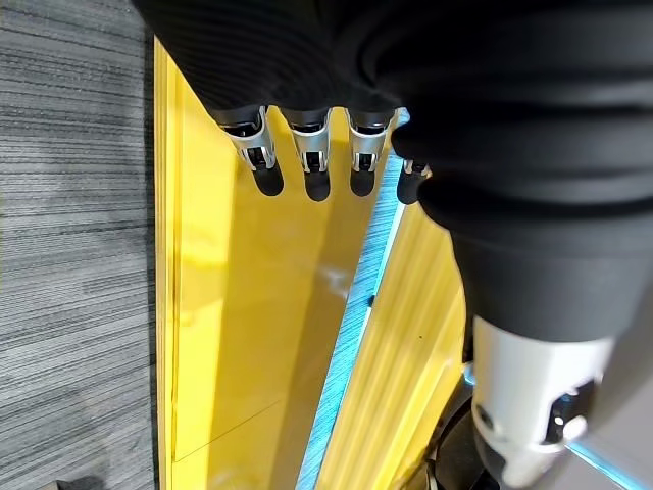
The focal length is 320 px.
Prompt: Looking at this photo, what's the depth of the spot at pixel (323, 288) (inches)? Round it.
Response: 28 in

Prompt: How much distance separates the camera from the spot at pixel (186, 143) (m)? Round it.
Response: 0.37 m

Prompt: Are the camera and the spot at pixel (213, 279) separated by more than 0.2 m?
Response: yes

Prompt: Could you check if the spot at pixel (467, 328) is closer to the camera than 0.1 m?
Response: yes

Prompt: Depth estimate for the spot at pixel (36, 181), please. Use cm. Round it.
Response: 39 cm

